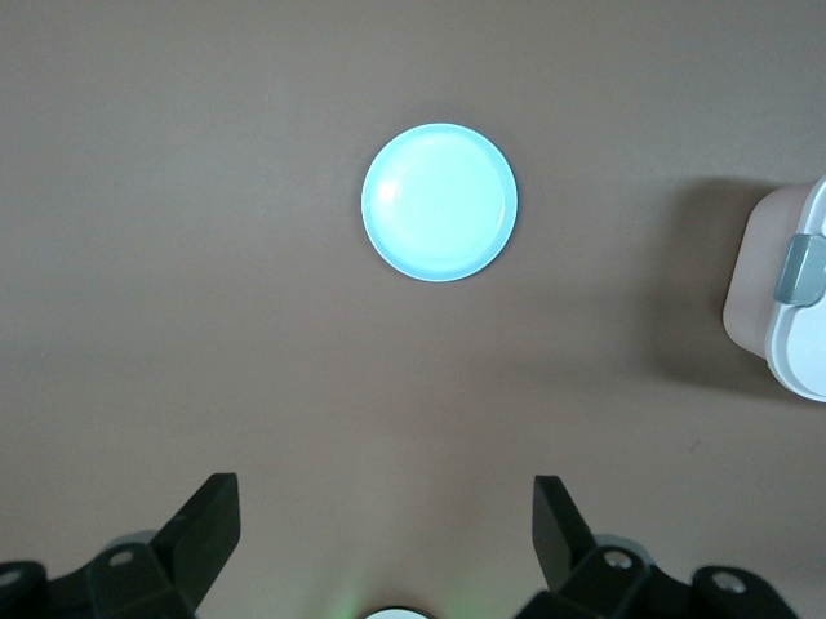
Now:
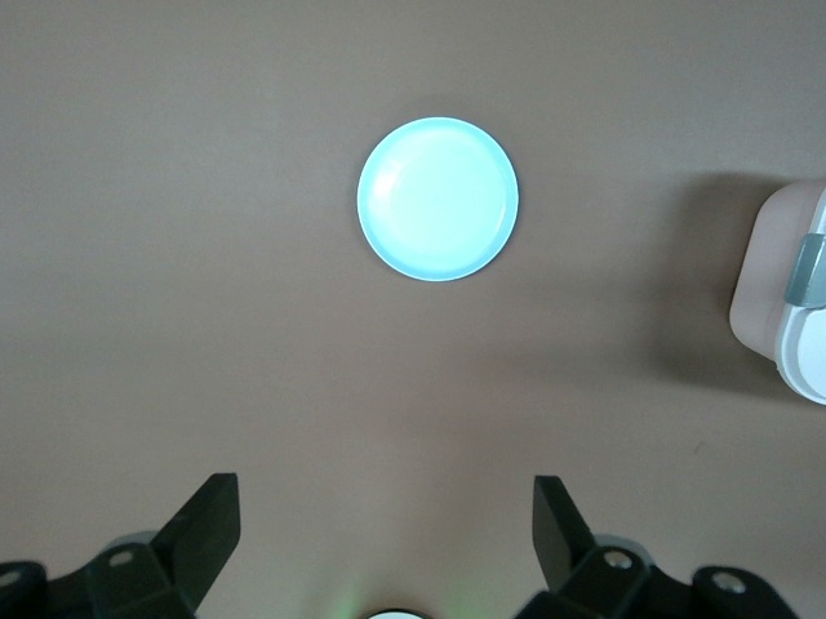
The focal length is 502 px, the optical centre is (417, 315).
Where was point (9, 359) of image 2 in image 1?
[21, 356]
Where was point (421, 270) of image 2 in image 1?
[423, 270]
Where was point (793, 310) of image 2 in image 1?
[782, 308]
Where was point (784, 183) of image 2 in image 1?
[774, 188]
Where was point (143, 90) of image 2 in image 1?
[156, 97]
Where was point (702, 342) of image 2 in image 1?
[697, 342]
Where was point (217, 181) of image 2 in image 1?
[226, 184]
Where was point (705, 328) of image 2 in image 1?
[699, 328]
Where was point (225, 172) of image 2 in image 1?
[234, 175]
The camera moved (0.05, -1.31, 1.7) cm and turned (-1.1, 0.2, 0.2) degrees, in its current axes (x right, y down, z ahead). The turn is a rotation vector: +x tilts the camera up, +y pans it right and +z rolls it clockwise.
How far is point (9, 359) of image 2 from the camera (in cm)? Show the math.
Same point in image 1: (21, 356)
Lens distortion: small
With the camera's turn undone = (21, 356) rotated by (1.1, -0.2, -0.2) degrees = (19, 348)
Parallax in y = 348 − 359 = -11 px
Pixels from centre = 348 − 315 = 33 px
Depth = (focal length × move down − pixels from centre × move ahead) / parallax = (502 × (-1.31) − 33 × 1.7) / (-11) = (-657.62 − 56.1) / (-11) = -713.72 / (-11) = 64.9 cm
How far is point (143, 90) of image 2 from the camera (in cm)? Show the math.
Same point in image 1: (156, 97)
Lens distortion: small
With the camera's turn undone = (156, 97) rotated by (1.1, -0.2, -0.2) degrees = (151, 86)
Parallax in x = 151 − 143 = 8 px, too small to triangulate
Depth ≈ 58.6 cm
